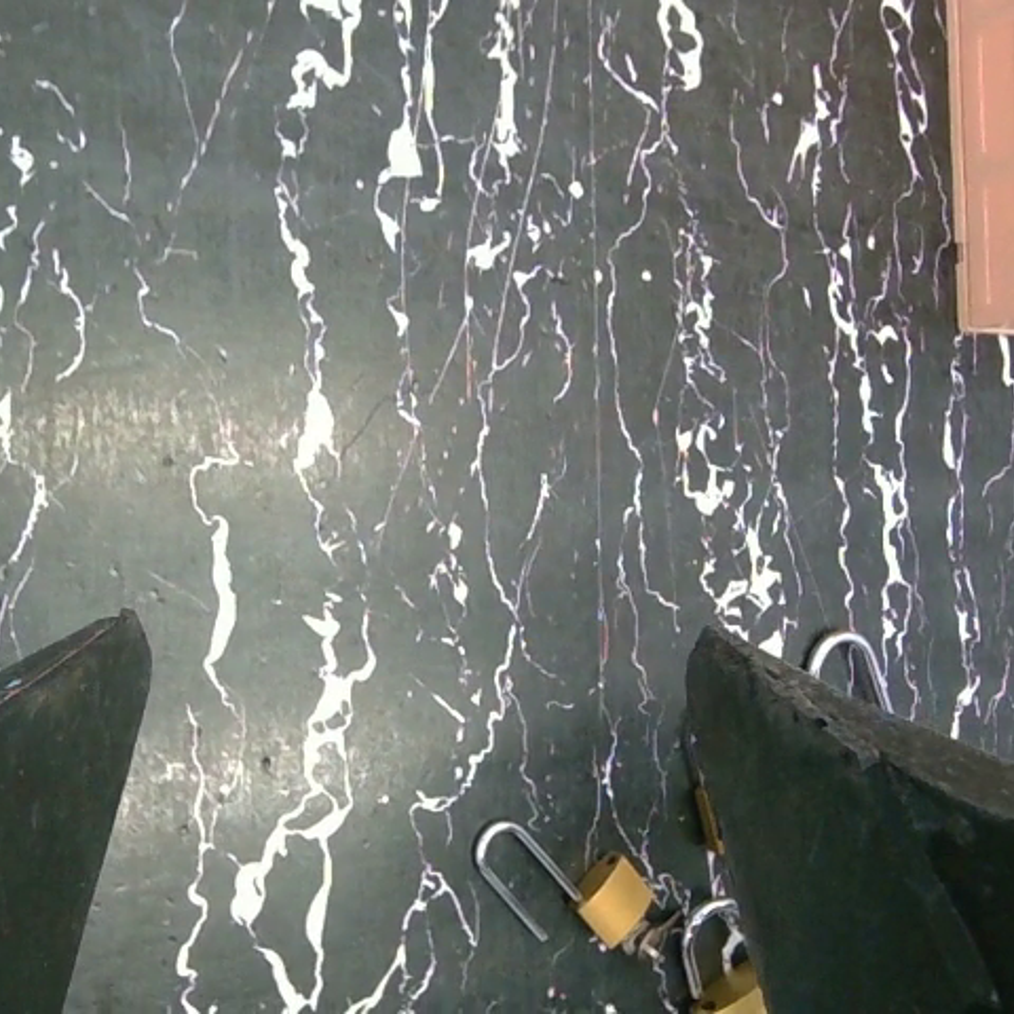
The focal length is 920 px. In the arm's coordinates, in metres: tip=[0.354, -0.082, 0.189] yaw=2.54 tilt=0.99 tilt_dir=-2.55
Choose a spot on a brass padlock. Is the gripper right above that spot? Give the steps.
Brass padlock: at (609, 898)
Spot straight below the gripper: (159, 573)
Error right in the image ≈ 0.180 m
Error up in the image ≈ -0.136 m
Image right, in the arm's axes = (cos(yaw), sin(yaw)) = (cos(2.54), sin(2.54)) = (-0.824, 0.566)
Image up, in the arm's axes = (-sin(yaw), cos(yaw)) = (-0.566, -0.824)
Move = error right × image right + error up × image up = 0.180 × (-0.824, 0.566) + (-0.136) × (-0.566, -0.824) = (-0.071, 0.214) m
New position = tip + move = (0.354, -0.082) + (-0.071, 0.214) = (0.283, 0.132) m
Distance to move = √((-0.071)² + 0.214²) = 0.225 m
Lined up (within 0.02 m)? 0.225 ≥ 0.02, so no
